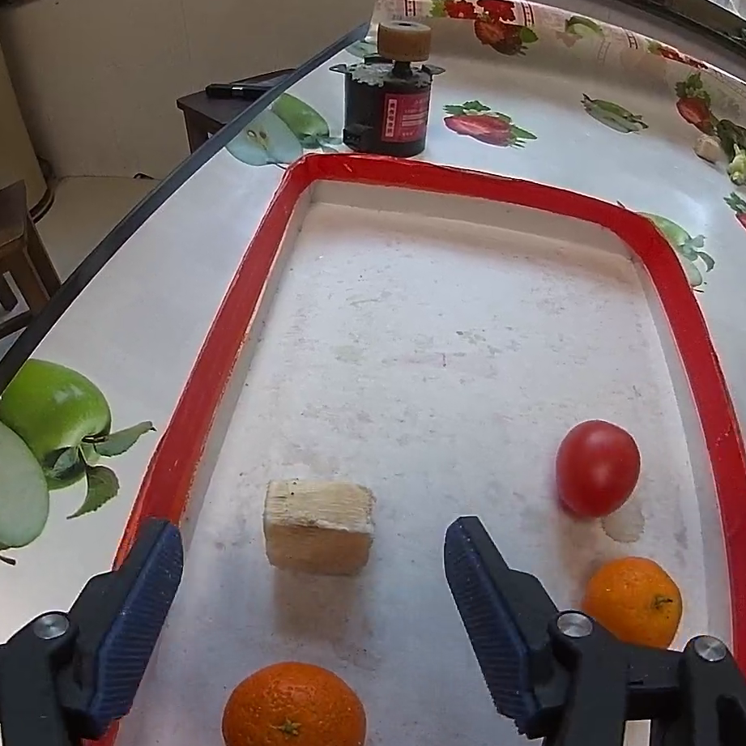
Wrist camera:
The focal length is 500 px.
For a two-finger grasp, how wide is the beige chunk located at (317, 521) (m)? 0.030
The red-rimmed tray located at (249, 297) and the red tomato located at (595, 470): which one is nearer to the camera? red tomato
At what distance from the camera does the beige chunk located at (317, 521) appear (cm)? 13.2
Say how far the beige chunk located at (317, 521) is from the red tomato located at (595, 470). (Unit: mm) 90
